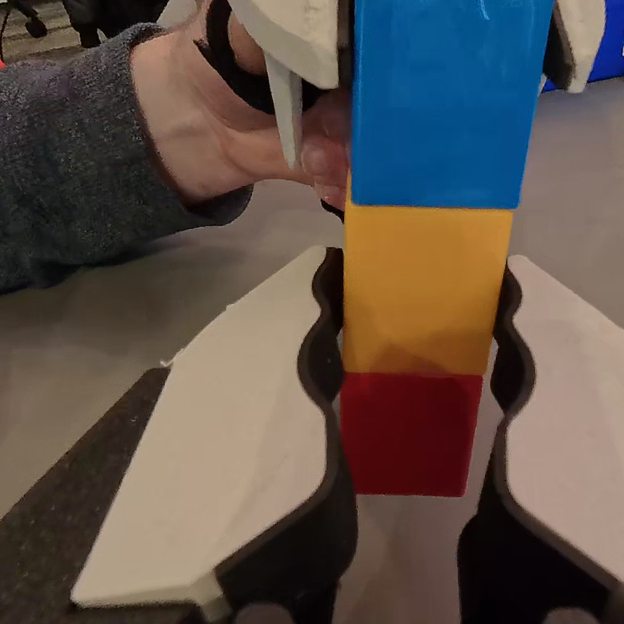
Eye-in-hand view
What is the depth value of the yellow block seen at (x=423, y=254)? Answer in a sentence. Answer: The yellow block seen at (x=423, y=254) sits 10.8 centimeters from the camera.
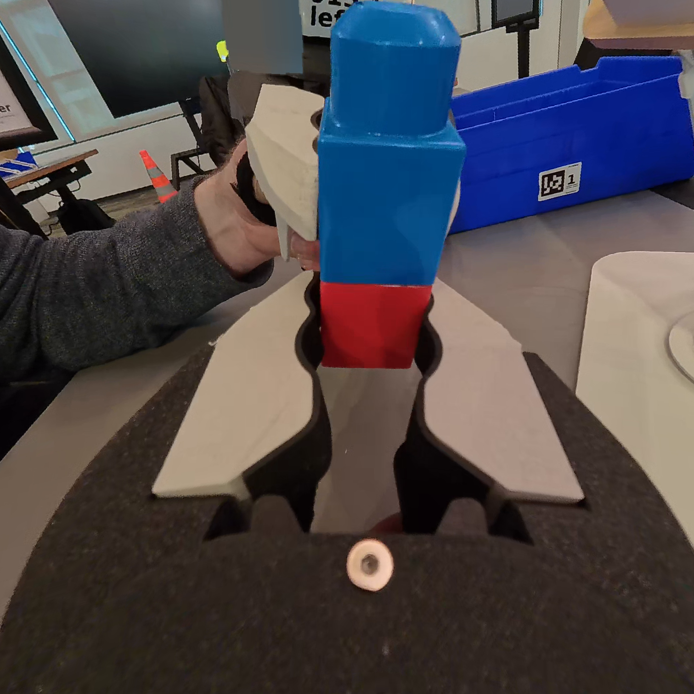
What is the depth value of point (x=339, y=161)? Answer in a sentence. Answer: Point (x=339, y=161) sits 7.5 centimeters from the camera.
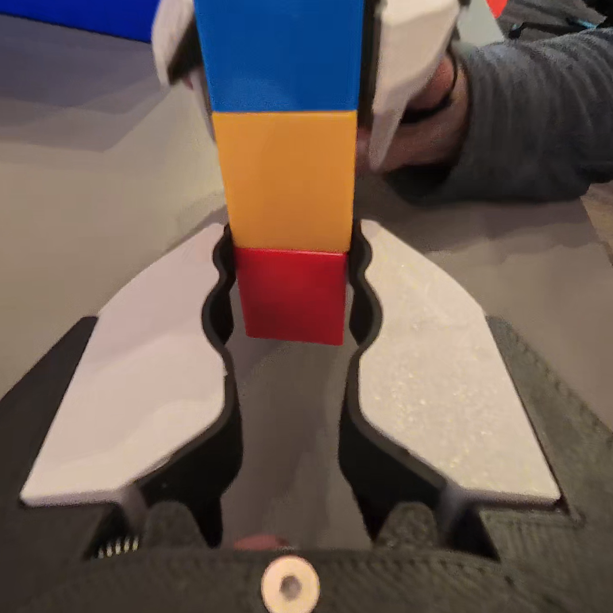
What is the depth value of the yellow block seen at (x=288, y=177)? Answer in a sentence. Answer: The yellow block seen at (x=288, y=177) sits 10.2 centimeters from the camera.
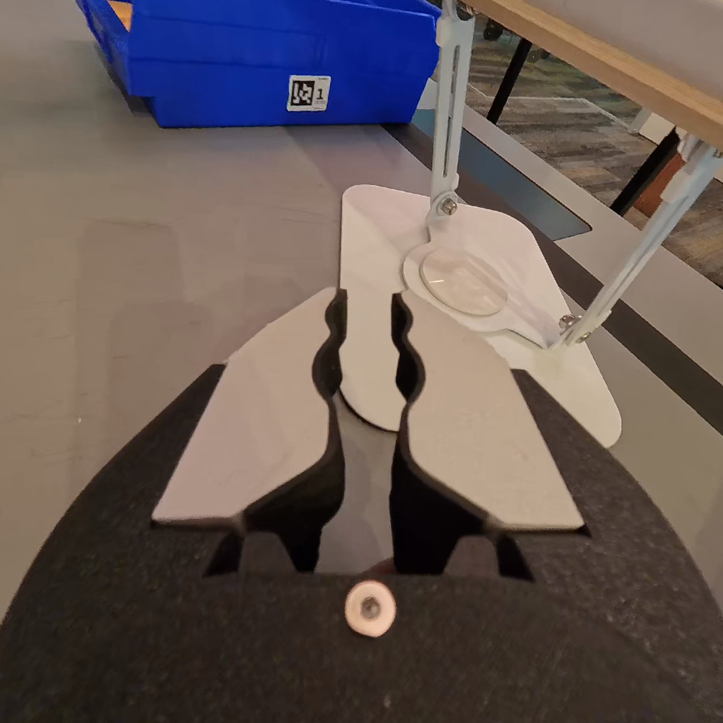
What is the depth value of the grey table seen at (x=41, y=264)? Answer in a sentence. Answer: The grey table seen at (x=41, y=264) sits 21.3 centimeters from the camera.
